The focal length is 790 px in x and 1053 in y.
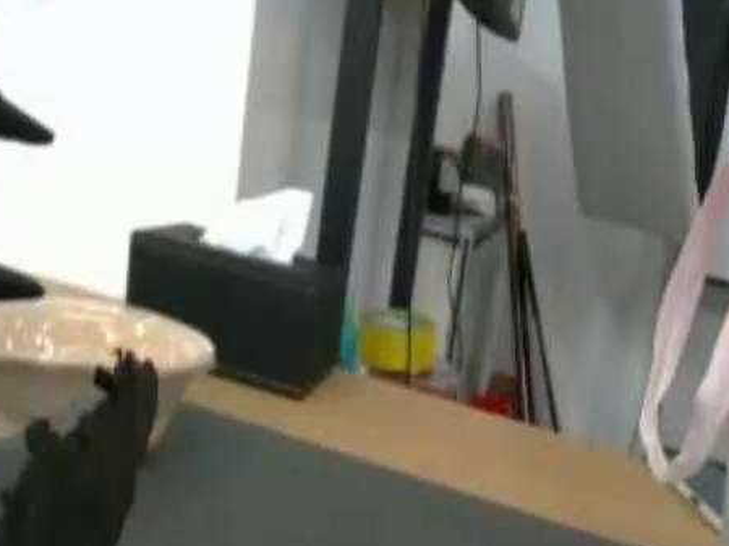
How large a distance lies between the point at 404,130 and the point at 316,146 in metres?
0.436

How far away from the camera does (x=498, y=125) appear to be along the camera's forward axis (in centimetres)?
287.3

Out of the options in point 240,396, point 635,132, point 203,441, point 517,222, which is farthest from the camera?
point 517,222

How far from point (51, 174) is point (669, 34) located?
1.219 m

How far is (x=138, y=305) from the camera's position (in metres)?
0.798

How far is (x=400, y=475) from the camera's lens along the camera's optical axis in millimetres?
656

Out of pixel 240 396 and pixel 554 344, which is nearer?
pixel 240 396

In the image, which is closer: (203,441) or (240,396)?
(203,441)

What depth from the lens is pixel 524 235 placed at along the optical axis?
2858 millimetres

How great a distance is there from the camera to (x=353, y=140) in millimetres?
1039

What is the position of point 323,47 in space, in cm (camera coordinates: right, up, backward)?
(-5.6, 23.1, -112.6)

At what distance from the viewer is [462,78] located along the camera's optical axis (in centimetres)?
306.6

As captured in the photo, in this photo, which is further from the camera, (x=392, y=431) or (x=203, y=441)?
(x=392, y=431)

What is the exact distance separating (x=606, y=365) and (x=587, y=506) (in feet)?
8.294

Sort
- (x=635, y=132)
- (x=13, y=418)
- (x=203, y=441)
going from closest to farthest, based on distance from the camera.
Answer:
(x=13, y=418) < (x=203, y=441) < (x=635, y=132)

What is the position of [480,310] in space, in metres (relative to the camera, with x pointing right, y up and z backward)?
(0.436, -0.112, -2.948)

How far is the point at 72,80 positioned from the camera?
985 millimetres

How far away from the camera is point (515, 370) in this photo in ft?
9.569

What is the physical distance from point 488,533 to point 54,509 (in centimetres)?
52.7

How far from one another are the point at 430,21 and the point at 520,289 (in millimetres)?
1492

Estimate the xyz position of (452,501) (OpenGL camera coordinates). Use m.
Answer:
(0.072, -0.142, -0.630)

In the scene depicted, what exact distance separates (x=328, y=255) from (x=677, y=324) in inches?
26.78

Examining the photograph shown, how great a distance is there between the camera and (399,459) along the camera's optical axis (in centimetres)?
68.6
